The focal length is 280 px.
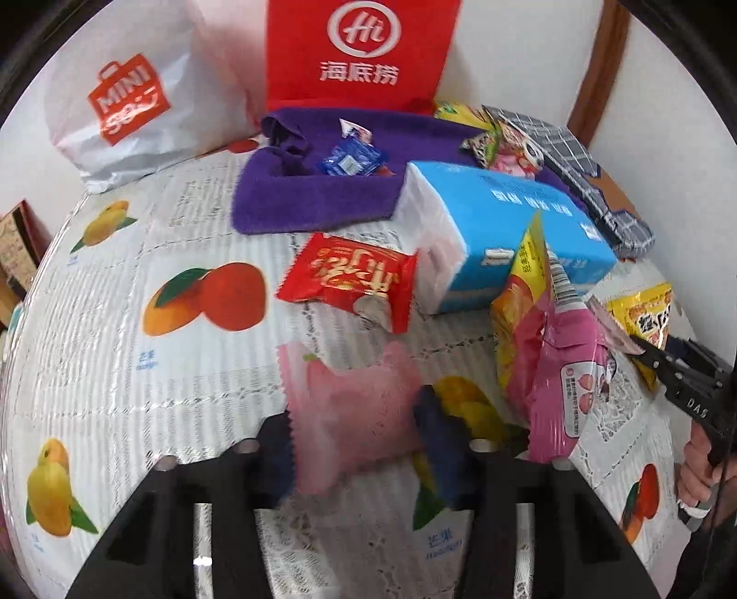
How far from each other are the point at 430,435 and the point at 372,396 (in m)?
0.033

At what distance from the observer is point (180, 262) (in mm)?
163

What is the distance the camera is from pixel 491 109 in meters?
0.360

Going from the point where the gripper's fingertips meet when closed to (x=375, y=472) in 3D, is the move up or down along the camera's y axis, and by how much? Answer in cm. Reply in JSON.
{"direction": "down", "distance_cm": 3.1}

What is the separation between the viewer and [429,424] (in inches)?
3.75

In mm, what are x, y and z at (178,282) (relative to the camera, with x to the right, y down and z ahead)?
(-119, -24, 153)

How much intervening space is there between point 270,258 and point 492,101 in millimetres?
554

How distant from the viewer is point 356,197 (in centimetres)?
18.0

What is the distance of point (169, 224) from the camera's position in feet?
0.600

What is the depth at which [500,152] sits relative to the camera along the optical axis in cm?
25.0

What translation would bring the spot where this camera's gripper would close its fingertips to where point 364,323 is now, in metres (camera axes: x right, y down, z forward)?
(0.001, -0.033, 0.024)

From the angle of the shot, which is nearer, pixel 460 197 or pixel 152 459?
pixel 152 459

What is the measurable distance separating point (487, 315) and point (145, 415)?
0.678 ft

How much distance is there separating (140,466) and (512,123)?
552 mm

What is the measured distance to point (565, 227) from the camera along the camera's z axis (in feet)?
0.472

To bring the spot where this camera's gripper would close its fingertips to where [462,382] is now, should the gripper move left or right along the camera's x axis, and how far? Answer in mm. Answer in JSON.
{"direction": "right", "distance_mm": 53}

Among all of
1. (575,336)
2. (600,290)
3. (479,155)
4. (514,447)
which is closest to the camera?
(575,336)

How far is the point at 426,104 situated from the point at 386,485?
0.423 meters

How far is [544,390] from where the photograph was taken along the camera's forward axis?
3.36 inches

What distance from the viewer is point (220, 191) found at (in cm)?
21.3

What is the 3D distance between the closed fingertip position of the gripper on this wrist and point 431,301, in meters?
0.065

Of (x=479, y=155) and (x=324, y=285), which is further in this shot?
(x=479, y=155)

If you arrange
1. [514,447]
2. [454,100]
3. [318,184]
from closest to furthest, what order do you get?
[514,447]
[318,184]
[454,100]

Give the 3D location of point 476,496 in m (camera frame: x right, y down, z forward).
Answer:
(0.030, 0.047, 0.061)

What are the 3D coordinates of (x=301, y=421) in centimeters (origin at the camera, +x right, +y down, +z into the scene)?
(-2.4, 3.9, 10.3)

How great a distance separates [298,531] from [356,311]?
0.369 ft

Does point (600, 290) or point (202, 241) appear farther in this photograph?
point (600, 290)
